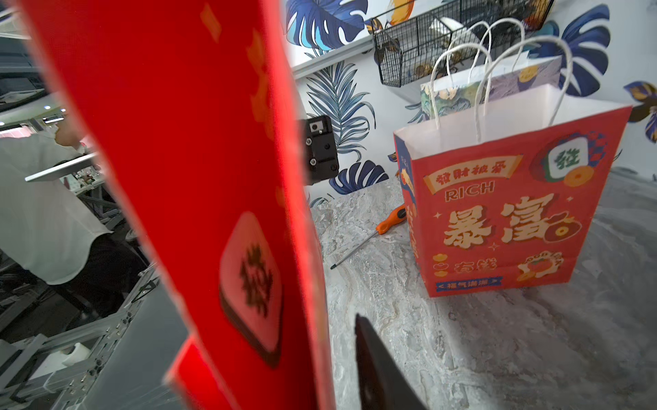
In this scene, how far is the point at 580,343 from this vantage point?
1.004ft

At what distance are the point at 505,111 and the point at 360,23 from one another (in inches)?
18.10

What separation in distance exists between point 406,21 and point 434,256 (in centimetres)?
59.6

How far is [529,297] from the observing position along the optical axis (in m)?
0.368

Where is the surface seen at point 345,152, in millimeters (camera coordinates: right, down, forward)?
(93, -156, 798)

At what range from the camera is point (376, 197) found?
729 millimetres

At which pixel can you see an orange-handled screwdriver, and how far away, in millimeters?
(387, 224), 588 millimeters

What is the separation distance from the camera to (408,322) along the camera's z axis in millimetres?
400

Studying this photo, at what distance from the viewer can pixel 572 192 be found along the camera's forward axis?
28.2cm

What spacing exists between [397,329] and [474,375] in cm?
11.3

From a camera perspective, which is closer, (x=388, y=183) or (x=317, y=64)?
(x=317, y=64)

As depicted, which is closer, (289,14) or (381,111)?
(289,14)

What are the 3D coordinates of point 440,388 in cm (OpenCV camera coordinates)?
(16.9, 24.2, 31.6)

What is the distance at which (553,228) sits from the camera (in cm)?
31.3

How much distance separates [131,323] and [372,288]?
65.3 cm

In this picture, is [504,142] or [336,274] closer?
[504,142]

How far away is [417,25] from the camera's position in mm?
608

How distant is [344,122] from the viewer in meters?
0.749
